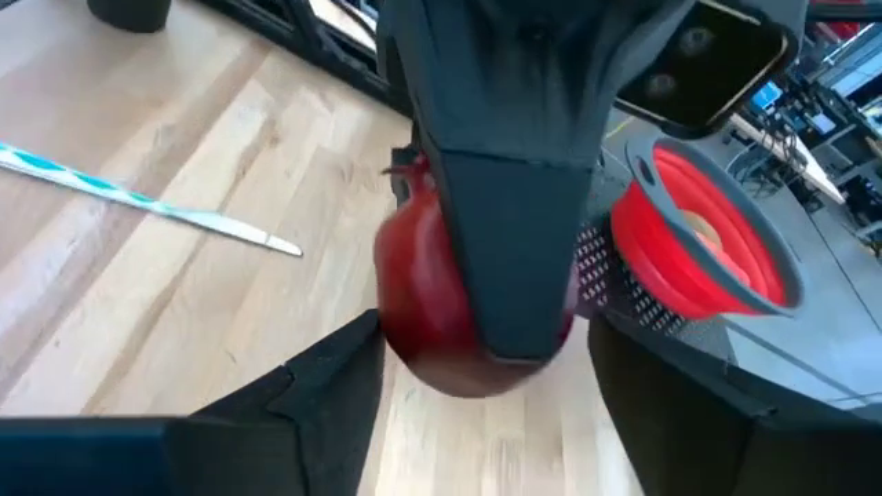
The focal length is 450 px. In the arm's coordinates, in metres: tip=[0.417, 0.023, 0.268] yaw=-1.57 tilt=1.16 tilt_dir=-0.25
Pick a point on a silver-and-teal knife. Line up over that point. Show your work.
Silver-and-teal knife: pixel (19, 160)
Going straight down, the gripper lands: below the image
Gap right in the image ~ -0.226 m
Gap up in the image ~ 0.198 m
Image right, in the arm's axes = (cos(yaw), sin(yaw)) = (cos(-1.57), sin(-1.57)) = (0.001, -1.000)
Image up, in the arm's axes = (-sin(yaw), cos(yaw)) = (1.000, 0.001)
Move = gap right * image right + gap up * image up = -0.226 * (0.001, -1.000) + 0.198 * (1.000, 0.001) = (0.198, 0.226) m
Goal = tip + move = (0.417, 0.023) + (0.198, 0.226) = (0.615, 0.249) m
Length of the move = sqrt(0.198**2 + 0.226**2) = 0.300 m
Lined up before the move (within 0.02 m)? 0.300 >= 0.02, so no
